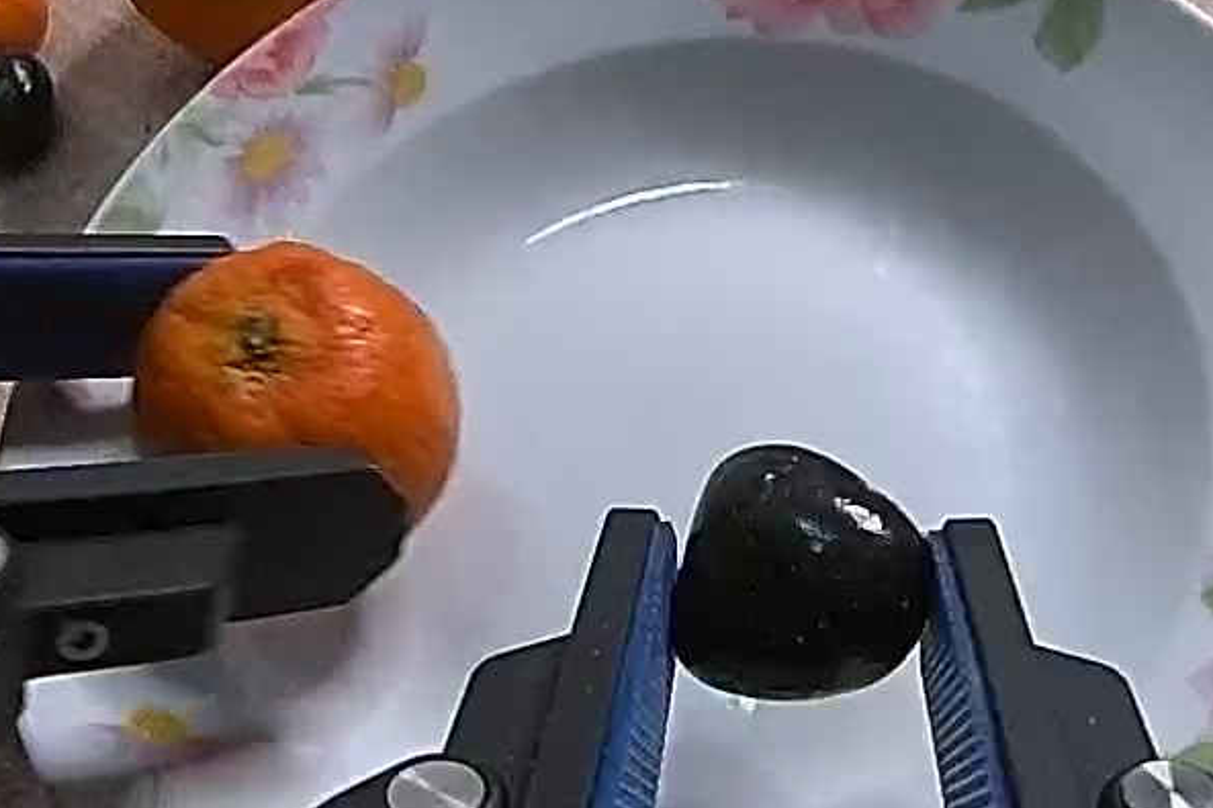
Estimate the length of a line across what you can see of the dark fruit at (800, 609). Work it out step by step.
Real size ≈ 2.4 cm
Edges: (775, 700), (841, 465)
Apparent size = √((841 - 775)² + (700 - 465)²) = 244 px
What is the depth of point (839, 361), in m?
0.17
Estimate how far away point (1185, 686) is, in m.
0.12
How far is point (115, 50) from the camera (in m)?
0.25
